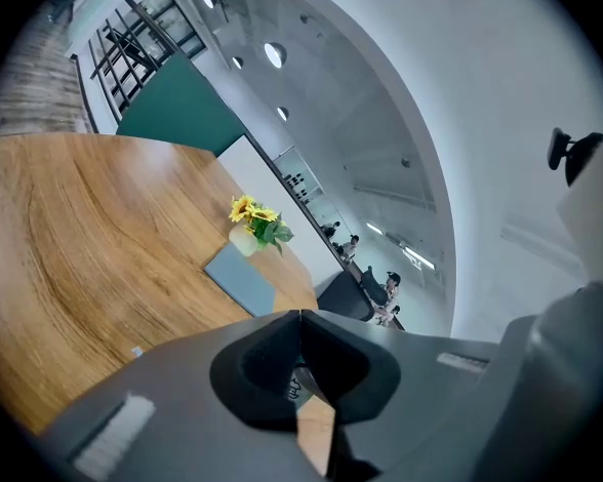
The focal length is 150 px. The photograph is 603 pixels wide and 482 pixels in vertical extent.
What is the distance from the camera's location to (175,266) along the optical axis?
24.5cm

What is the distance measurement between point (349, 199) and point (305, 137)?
268.4 centimetres

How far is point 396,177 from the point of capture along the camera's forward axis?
3.265m

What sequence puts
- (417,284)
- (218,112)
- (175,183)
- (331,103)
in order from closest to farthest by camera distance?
(175,183) → (218,112) → (331,103) → (417,284)

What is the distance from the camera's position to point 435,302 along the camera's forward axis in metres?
3.797

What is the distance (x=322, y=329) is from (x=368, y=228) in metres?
6.120

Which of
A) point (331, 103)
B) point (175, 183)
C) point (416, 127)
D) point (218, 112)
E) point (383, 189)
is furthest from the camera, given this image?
point (383, 189)

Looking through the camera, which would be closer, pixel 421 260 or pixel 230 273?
pixel 230 273

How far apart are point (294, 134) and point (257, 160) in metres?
4.838

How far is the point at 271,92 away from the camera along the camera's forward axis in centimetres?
378.5

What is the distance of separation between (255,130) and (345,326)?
593.4 centimetres

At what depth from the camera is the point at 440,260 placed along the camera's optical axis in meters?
3.485

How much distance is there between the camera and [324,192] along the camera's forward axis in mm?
5332

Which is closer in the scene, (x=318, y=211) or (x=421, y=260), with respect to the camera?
(x=421, y=260)

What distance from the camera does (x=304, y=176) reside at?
527.6cm

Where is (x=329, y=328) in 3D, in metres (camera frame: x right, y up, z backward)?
(0.016, -0.050, -0.082)

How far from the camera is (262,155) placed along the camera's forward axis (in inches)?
30.43

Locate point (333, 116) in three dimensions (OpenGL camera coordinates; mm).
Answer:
(896, 3452, -3499)

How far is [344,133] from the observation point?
3.746 metres

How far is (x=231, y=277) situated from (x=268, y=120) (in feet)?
18.944

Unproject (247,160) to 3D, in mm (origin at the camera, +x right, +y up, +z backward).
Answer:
(-300, 445, -769)

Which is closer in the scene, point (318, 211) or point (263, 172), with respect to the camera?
point (263, 172)

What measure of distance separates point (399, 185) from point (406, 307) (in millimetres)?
3824
